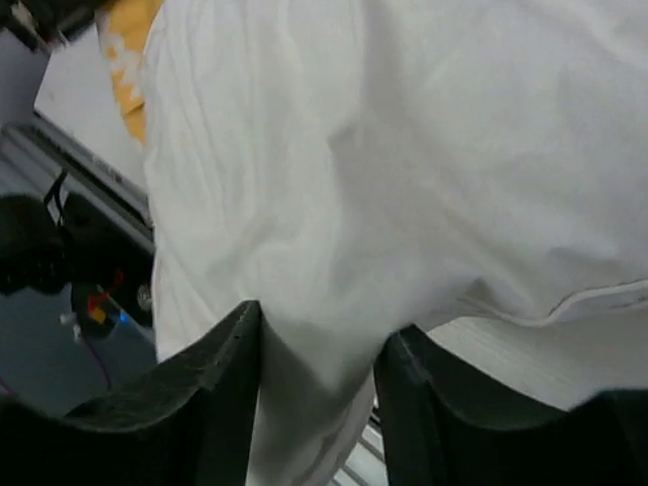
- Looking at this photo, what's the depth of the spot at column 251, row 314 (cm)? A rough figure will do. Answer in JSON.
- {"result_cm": 13}
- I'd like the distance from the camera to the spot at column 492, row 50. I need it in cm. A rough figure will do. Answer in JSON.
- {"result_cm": 13}
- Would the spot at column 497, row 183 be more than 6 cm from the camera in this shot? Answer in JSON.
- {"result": true}
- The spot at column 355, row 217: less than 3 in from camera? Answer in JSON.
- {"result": false}
